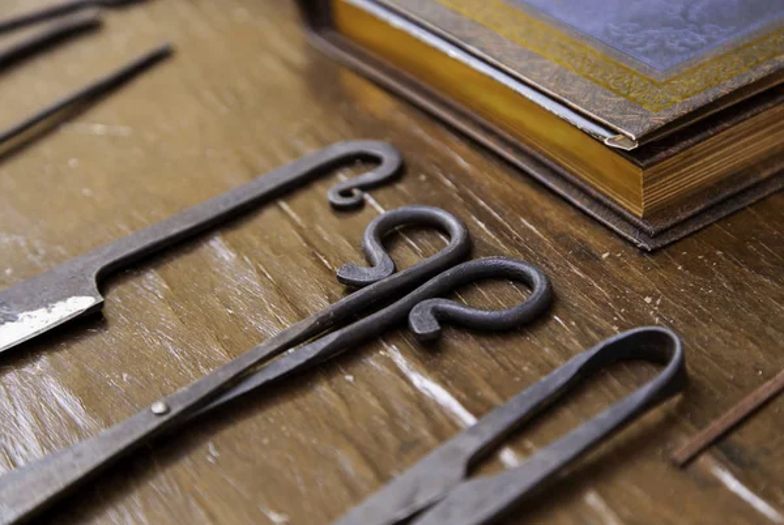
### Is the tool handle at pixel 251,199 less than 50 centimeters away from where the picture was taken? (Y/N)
Y.

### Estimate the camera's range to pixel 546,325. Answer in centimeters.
36.3 centimeters.

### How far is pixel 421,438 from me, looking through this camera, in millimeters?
341 millimeters.

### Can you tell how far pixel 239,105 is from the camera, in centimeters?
47.5 centimeters.

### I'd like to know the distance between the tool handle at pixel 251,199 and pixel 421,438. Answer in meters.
0.108 meters.

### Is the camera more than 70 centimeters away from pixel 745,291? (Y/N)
N.

